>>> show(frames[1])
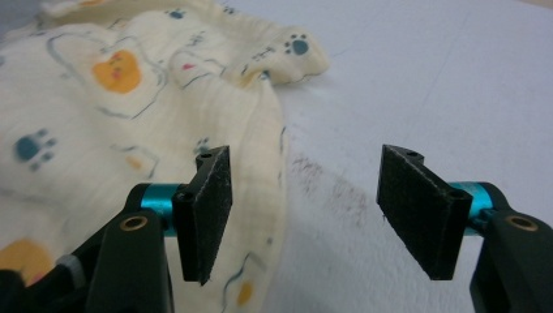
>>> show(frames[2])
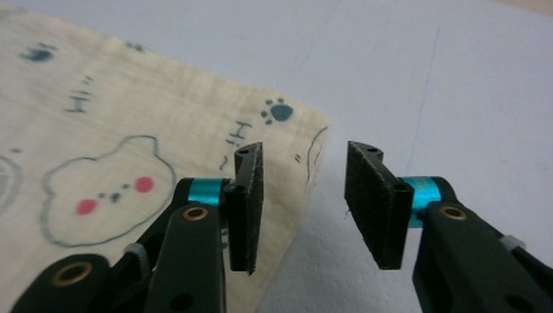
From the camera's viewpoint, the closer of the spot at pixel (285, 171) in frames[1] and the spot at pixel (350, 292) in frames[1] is the spot at pixel (350, 292) in frames[1].
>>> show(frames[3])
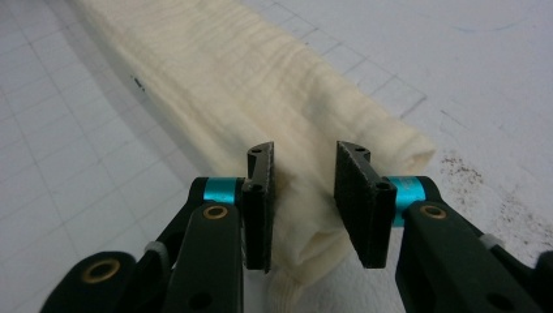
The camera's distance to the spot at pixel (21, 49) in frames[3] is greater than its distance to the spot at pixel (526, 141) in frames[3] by 5 centimetres.
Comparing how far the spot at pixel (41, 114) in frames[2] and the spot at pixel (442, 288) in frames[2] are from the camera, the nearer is the spot at pixel (442, 288) in frames[2].
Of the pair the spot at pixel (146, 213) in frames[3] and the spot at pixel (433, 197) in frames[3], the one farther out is the spot at pixel (146, 213) in frames[3].
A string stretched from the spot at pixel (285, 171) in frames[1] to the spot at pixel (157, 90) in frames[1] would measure 11 centimetres.
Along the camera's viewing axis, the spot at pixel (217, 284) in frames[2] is 5 centimetres out.
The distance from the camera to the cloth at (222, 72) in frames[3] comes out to 13 centimetres.
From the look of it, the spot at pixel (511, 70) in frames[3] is 15 centimetres from the camera.
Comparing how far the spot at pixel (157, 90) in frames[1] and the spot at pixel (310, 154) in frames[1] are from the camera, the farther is the spot at pixel (157, 90) in frames[1].
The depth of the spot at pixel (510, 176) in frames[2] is 13 centimetres.
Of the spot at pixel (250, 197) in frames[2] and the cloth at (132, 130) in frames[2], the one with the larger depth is the cloth at (132, 130) in frames[2].
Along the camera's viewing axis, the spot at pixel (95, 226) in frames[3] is 11 centimetres out.
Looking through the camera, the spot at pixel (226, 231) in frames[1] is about 14 centimetres away.
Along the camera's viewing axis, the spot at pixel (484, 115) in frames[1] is 19 centimetres out.
